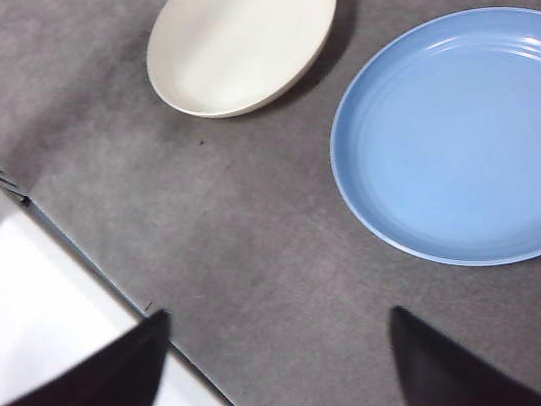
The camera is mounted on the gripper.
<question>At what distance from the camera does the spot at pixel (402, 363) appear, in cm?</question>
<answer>~11.0 centimeters</answer>
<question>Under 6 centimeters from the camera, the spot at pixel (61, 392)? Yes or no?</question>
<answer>No</answer>
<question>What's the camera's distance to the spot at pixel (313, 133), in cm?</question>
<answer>~39.6 centimeters</answer>
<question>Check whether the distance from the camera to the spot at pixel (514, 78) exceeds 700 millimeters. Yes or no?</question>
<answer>No</answer>
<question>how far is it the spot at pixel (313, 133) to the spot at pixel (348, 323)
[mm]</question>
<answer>~163 millimeters</answer>
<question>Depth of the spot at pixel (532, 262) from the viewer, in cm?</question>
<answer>~29.5 centimeters</answer>
